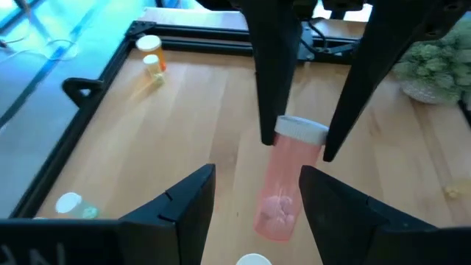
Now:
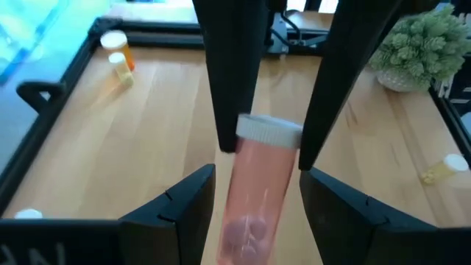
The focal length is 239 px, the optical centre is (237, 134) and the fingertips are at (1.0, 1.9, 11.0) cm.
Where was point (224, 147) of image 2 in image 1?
[264, 141]
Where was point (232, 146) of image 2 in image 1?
[271, 140]
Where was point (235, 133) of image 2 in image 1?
[273, 130]
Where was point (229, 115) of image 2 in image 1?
[269, 115]
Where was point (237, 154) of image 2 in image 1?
[274, 146]
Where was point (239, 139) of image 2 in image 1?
[276, 135]
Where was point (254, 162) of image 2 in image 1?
[287, 153]
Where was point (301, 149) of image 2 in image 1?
[326, 145]
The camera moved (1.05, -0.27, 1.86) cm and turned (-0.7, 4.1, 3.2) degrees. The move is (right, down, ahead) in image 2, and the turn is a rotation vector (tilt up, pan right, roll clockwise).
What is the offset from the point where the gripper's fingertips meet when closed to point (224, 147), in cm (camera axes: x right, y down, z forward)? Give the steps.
Same point in image 1: (264, 141)
Lens distortion: small
With the camera's turn undone = (264, 141) rotated by (0.7, -4.1, -3.2) degrees = (247, 137)
Shift in x = 247 − 224 = 23 px
Pixels from centre = 247 − 237 = 10 px
Depth = (focal length × move right − pixels from centre × move ahead) / shift = (239 × 1.05 − 10 × 1.86) / 23 = (250.95 − 18.6) / 23 = 232.35 / 23 = 10.1 cm
Right of the camera = (x − centre x) × depth / focal length = (224 − 237) × 10.1 / 239 = -0.5 cm
Down from the camera = (y − centre y) × depth / focal length = (147 − 134) × 10.1 / 239 = 0.5 cm
Offset = (right, down, depth) − fingertips = (-0.5, 0.5, 10.1) − (1.0, 1.9, 11.0) = (-1.5, -1.4, -0.9) cm
Would the fingertips close on that exact spot? maybe
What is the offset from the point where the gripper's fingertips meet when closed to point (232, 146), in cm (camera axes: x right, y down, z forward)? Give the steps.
Same point in image 1: (271, 140)
Lens distortion: small
With the camera's turn undone = (271, 140) rotated by (0.7, -4.1, -3.2) degrees = (254, 136)
Shift in x = 254 − 232 = 22 px
Pixels from centre = 254 − 237 = 17 px
Depth = (focal length × move right − pixels from centre × move ahead) / shift = (239 × 1.05 − 17 × 1.86) / 22 = (250.95 − 31.62) / 22 = 219.33 / 22 = 10.0 cm
Right of the camera = (x − centre x) × depth / focal length = (232 − 237) × 10.0 / 239 = -0.2 cm
Down from the camera = (y − centre y) × depth / focal length = (146 − 134) × 10.0 / 239 = 0.5 cm
Offset = (right, down, depth) − fingertips = (-0.2, 0.5, 10.0) − (1.0, 1.9, 11.0) = (-1.2, -1.4, -1.0) cm
Would the fingertips close on that exact spot? maybe
